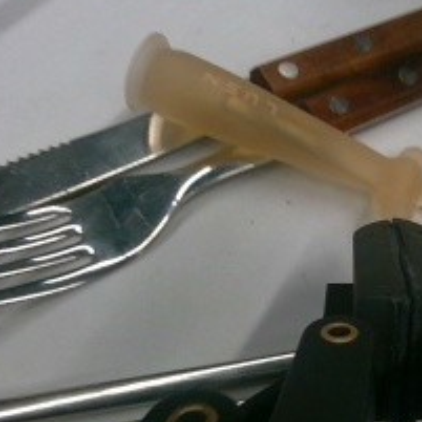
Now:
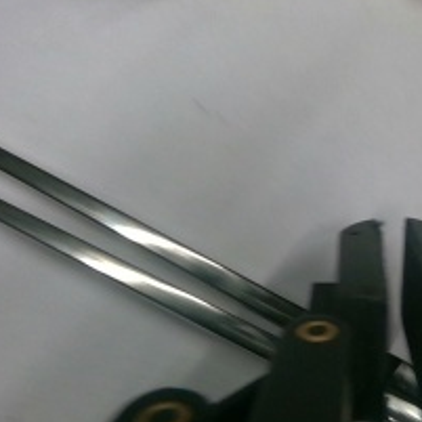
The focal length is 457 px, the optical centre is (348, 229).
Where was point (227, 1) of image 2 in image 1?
[117, 305]
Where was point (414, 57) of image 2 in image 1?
hidden
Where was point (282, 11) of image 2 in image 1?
[192, 304]
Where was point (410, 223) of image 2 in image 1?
on the gripper
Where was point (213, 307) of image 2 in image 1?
out of view
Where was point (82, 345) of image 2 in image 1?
out of view
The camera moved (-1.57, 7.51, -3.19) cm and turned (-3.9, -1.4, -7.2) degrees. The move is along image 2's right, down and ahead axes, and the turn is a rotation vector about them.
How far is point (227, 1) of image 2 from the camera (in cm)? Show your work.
Match in image 1: (117, 305)
Lens distortion: small
Corrected for the turn = (117, 305) rotated by (3.9, 1.4, 7.2) degrees = (127, 245)
Disparity in y = 245 - 1 = 244 px
Pixels from centre = 245 - 229 = 16 px
Depth = (focal length * move down - pixels from centre * move ahead) / disparity = (457 * 7.51 - 16 * (-3.19)) / 244 = (3432.07 - (-51.04)) / 244 = 3483.11 / 244 = 14.3 cm
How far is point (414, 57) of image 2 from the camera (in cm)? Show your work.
Match in image 1: hidden, so can't triangulate
Estimated depth ≈ 14.8 cm
